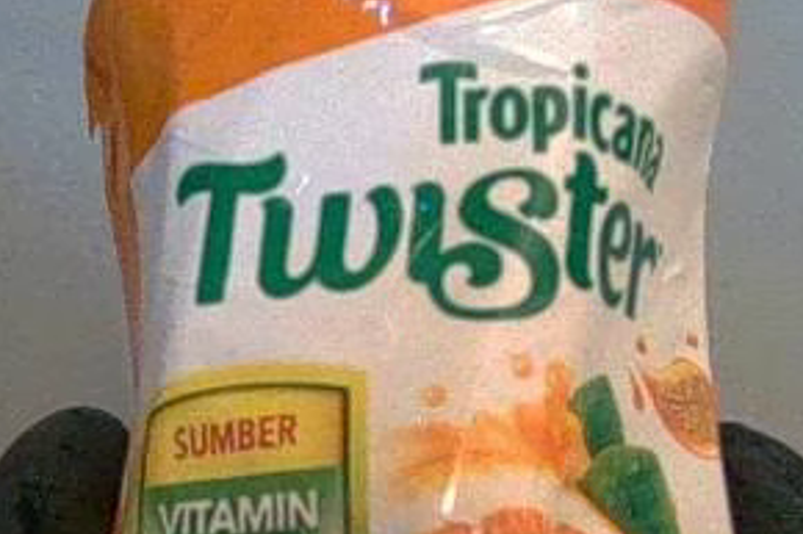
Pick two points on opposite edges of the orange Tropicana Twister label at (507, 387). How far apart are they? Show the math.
Physical size ~ 4.1 cm
Opposite edges: (137, 387), (715, 387)
Apparent size = 715 - 137 = 578 px
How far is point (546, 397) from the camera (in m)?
0.069
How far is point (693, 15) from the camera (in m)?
0.081
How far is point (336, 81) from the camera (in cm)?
7.3
